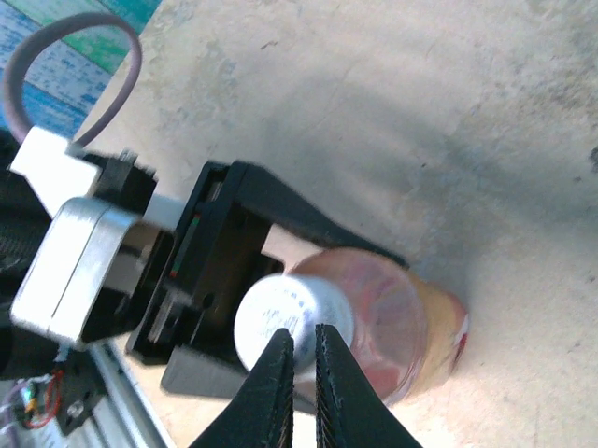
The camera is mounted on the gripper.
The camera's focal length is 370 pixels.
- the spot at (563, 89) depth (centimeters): 26
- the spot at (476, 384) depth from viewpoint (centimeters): 23
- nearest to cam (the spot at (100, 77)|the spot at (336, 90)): spot at (336, 90)
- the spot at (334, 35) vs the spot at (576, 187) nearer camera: spot at (576, 187)
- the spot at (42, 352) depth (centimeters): 40
